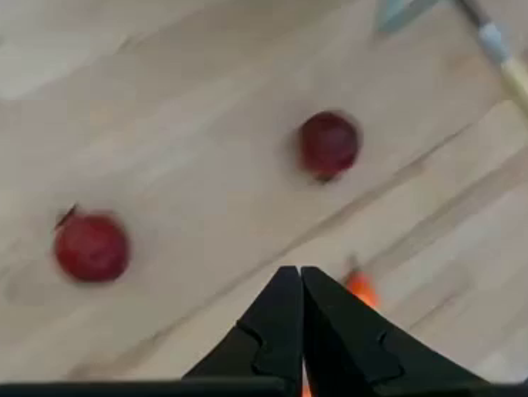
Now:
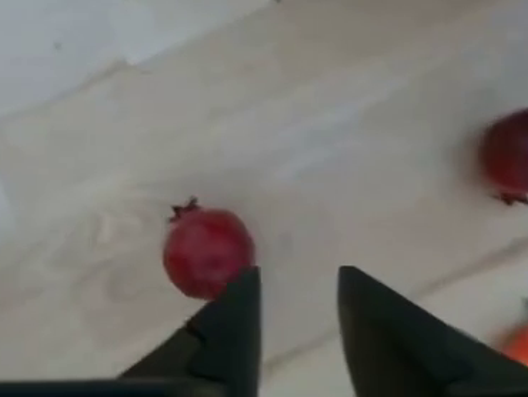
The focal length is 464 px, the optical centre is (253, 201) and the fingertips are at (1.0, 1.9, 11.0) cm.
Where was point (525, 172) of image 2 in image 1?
[329, 157]
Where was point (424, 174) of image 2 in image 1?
[261, 167]
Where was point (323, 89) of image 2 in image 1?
[174, 108]
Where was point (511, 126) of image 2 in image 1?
[313, 124]
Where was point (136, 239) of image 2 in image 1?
[30, 246]
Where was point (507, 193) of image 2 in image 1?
[322, 174]
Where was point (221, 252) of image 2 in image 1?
[105, 245]
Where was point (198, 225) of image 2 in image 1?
[83, 226]
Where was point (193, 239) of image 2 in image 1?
[80, 238]
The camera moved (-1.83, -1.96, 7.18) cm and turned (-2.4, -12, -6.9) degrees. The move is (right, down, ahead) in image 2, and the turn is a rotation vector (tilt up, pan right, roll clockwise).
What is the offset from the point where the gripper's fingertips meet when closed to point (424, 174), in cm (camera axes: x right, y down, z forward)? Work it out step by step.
Same point in image 1: (261, 167)
Lens distortion: small
Corrected for the turn = (261, 167) rotated by (2.4, 12, 6.9) degrees = (365, 153)
Parallax in x = 365 - 424 = -59 px
Pixels from centre = 365 - 253 = 112 px
Depth = (focal length × move right - pixels from centre × move ahead) / parallax = (464 × (-1.83) - 112 × 7.18) / (-59) = (-849.12 - 804.16) / (-59) = -1653.28 / (-59) = 28.0 cm
Right of the camera = (x - centre x) × depth / focal length = (424 - 253) × 28.0 / 464 = 10.3 cm
Down from the camera = (y - centre y) × depth / focal length = (174 - 201) × 28.0 / 464 = -1.6 cm
From the fingertips = (right, down, depth) - fingertips = (10.3, -1.6, 28.0) - (1.0, 1.9, 11.0) = (9.3, -3.5, 17.0) cm
Between the fingers? no
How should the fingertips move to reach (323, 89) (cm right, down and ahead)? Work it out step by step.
Same point in image 1: (174, 108)
Lens distortion: small
Corrected for the turn = (174, 108) rotated by (2.4, 12, 6.9) degrees = (284, 86)
Parallax in x = 284 - 323 = -39 px
Pixels from centre = 284 - 253 = 31 px
Depth = (focal length × move right - pixels from centre × move ahead) / parallax = (464 × (-1.83) - 31 × 7.18) / (-39) = (-849.12 - 222.58) / (-39) = -1071.7 / (-39) = 27.5 cm
Right of the camera = (x - centre x) × depth / focal length = (323 - 253) × 27.5 / 464 = 4.1 cm
Down from the camera = (y - centre y) × depth / focal length = (89 - 201) × 27.5 / 464 = -6.6 cm
From the fingertips = (right, down, depth) - fingertips = (4.1, -6.6, 27.5) - (1.0, 1.9, 11.0) = (3.1, -8.5, 16.5) cm
Between the fingers? no
